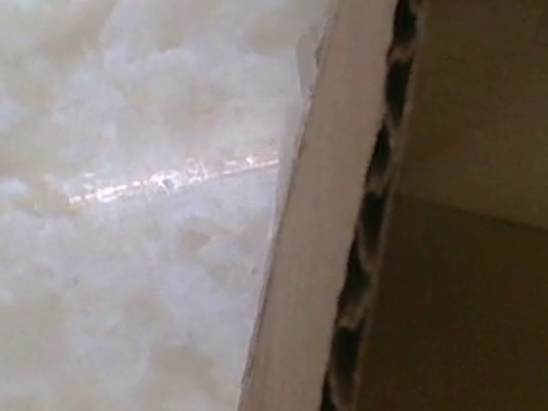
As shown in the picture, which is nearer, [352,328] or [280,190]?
[352,328]

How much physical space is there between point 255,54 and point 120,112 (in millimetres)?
60

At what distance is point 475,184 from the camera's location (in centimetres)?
24.0

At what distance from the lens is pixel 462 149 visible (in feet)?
0.760

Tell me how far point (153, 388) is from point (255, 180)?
0.329 ft

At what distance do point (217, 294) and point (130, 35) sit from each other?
111 mm

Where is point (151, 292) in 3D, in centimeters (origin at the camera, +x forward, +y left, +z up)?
(31.9, 5.1, -3.6)

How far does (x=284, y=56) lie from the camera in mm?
299

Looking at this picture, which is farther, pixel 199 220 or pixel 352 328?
pixel 199 220

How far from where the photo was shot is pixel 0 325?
1.077 ft

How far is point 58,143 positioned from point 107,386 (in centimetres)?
10.6

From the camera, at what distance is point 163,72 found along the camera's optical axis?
0.305 meters

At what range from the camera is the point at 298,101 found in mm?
300

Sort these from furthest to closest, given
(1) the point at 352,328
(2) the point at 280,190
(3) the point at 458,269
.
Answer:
(2) the point at 280,190
(3) the point at 458,269
(1) the point at 352,328

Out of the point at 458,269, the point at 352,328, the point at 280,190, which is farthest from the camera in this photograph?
the point at 280,190

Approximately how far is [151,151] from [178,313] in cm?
6.9

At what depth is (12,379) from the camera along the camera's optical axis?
331 mm

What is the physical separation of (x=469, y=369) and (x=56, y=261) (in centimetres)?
18.7

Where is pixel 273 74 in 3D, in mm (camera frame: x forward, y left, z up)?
(300, 0, 52)

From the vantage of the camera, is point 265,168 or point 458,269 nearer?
point 458,269

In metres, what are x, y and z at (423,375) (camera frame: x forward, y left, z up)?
(0.200, -0.039, -0.044)

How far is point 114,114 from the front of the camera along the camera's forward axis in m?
0.309

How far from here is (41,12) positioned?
30.6 centimetres
